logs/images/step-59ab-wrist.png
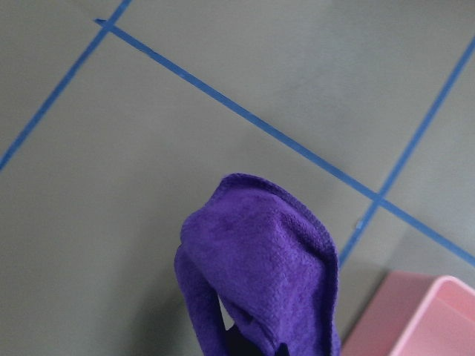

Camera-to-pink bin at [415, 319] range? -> 0.320 m
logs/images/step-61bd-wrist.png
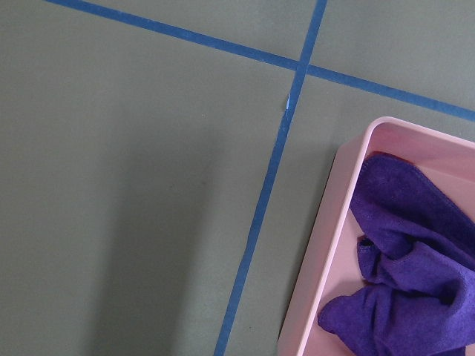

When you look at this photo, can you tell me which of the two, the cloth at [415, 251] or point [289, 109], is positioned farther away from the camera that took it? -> point [289, 109]
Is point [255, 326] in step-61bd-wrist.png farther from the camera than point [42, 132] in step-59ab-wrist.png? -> no
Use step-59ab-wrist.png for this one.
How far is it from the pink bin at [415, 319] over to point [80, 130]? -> 0.414 m
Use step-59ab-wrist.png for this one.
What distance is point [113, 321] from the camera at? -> 0.397 m
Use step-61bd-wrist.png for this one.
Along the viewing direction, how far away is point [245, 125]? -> 0.347 m
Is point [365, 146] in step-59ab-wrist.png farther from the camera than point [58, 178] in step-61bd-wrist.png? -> yes
